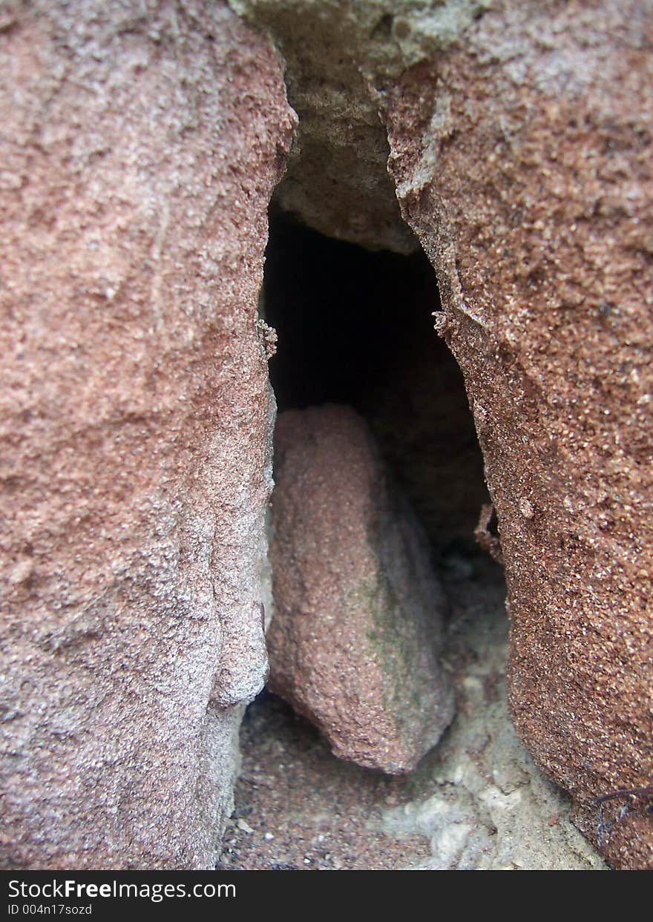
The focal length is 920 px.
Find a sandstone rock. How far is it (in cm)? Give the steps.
Location: (352, 595)
Edge pixels: (312, 408), (393, 773)
Apparent size = √((393 - 312)² + (773 - 408)²) = 374 px
Physical size ≈ 10.0 cm
Depth = focal length · physical size / apparent size = 920 · 10.0 / 374 = 24.6 cm
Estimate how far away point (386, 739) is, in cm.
23.5
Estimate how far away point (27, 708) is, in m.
0.182
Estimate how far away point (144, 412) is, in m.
0.178
